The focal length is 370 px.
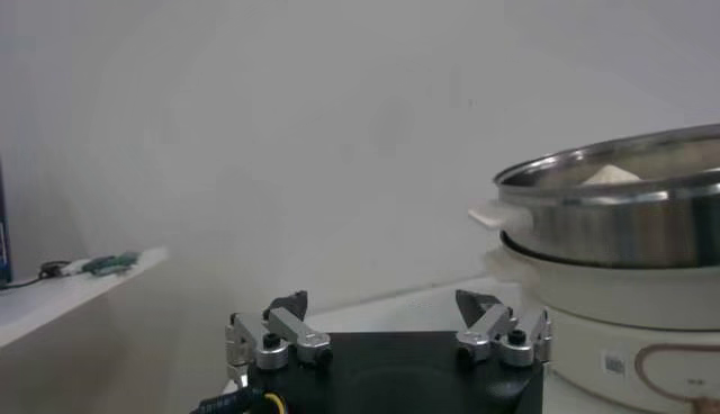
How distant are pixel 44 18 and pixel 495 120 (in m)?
0.812

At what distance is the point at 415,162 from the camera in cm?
68.5

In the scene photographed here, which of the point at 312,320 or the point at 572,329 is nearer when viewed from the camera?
the point at 572,329

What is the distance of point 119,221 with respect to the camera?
698mm

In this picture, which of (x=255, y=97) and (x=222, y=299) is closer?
(x=255, y=97)

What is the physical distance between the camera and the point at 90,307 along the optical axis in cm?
72.8

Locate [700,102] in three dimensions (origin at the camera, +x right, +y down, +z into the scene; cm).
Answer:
(61.0, -19.5, 66.3)

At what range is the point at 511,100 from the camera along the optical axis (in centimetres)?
66.7

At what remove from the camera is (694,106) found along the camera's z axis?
66.5 centimetres

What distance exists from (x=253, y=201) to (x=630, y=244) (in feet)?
1.911

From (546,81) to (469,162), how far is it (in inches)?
7.73

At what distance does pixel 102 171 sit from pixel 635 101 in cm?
98.9

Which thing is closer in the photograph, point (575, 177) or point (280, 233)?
point (575, 177)

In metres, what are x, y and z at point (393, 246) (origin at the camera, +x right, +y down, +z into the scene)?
(0.057, 0.070, 0.713)

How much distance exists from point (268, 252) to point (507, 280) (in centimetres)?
46.5

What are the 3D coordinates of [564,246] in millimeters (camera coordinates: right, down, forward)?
(186, 34, 340)

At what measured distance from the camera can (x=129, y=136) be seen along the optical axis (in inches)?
26.42

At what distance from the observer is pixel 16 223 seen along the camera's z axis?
2.281 ft

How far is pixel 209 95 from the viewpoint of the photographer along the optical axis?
660 mm

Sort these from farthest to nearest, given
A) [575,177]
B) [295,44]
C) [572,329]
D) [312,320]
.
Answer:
[312,320] > [295,44] > [575,177] > [572,329]

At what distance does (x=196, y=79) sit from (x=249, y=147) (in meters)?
0.150

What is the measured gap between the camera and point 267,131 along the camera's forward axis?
672 millimetres

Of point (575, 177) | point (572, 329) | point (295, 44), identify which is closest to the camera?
point (572, 329)
